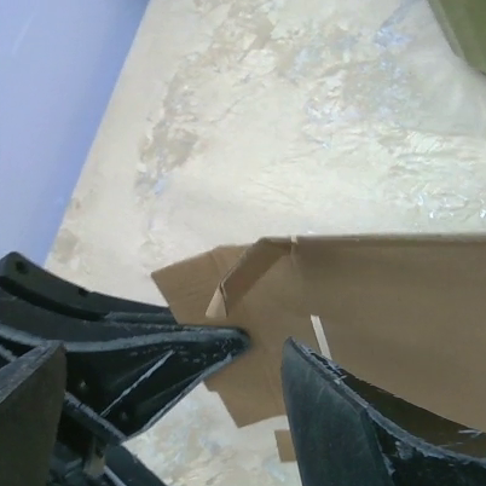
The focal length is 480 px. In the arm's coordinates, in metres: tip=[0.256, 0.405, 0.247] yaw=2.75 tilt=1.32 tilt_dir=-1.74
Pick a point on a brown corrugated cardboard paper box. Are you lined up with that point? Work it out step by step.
Brown corrugated cardboard paper box: pixel (440, 319)
Going straight down, the gripper lands at: (401, 413)
Error right in the image ≈ 0.061 m
Error up in the image ≈ 0.017 m
Image right, in the arm's axes = (cos(yaw), sin(yaw)) = (cos(2.75), sin(2.75)) = (-0.924, 0.382)
Image up, in the arm's axes = (-sin(yaw), cos(yaw)) = (-0.382, -0.924)
Move = error right × image right + error up × image up = 0.061 × (-0.924, 0.382) + 0.017 × (-0.382, -0.924) = (-0.063, 0.008) m
New position = tip + move = (0.256, 0.405) + (-0.063, 0.008) = (0.193, 0.413) m
Length of the move = √((-0.063)² + 0.008²) = 0.064 m
Lined up (within 0.02 m)? 0.064 ≥ 0.02, so no
